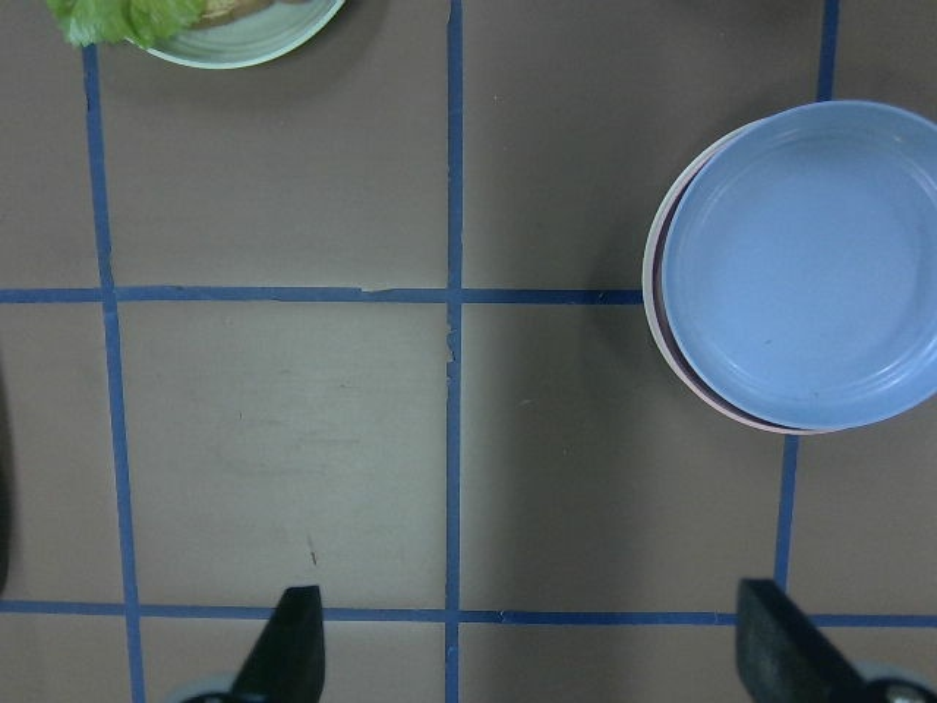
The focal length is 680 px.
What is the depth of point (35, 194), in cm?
46.6
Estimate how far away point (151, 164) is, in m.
0.462
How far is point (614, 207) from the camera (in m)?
0.460
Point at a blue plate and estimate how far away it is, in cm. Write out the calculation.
Pixel: (798, 270)
Edges: (799, 107), (799, 426)
Apparent size = 426 - 107 = 319 px
True size: about 20.4 cm
Distance from the camera = focal length * true size / apparent size = 680 * 20.4 / 319 = 43.5 cm
